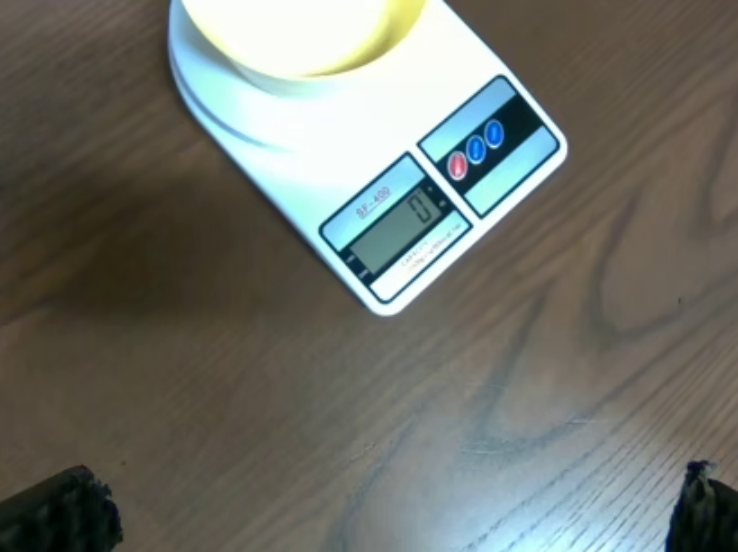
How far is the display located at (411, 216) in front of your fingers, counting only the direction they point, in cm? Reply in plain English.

The fingertips would come level with the display located at (411, 216) after a forward move of 23.7 centimeters.

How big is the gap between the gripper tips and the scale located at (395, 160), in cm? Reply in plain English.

The scale located at (395, 160) is located 25.1 centimeters from the end effector's fingertips.

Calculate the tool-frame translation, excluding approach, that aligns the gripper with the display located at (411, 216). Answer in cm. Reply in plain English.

The in-plane displacement from the gripper axis to the display located at (411, 216) amounts to 0.8 centimeters to the right and 2.6 centimeters down.

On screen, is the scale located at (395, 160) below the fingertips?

No.

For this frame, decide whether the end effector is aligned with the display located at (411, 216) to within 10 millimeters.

No

